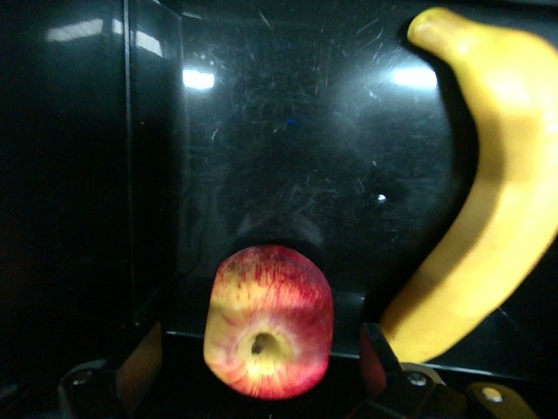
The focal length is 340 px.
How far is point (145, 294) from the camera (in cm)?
22.5
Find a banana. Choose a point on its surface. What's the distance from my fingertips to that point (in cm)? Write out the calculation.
Where the fingertips would meet: at (260, 341), depth ≈ 16.4 cm
Banana: at (498, 218), depth ≈ 15.9 cm
Ahead = object depth − fingertip depth = 15.9 − 16.4 = -0.5 cm
Right of the fingertips ≈ 11.3 cm
Down from the fingertips ≈ -6.0 cm
Distance = √(ahead² + right² + down²) = √((-0.5)² + 11.3² + (-6.0)²) = 12.8 cm
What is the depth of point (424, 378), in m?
0.10
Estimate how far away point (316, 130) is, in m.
0.19
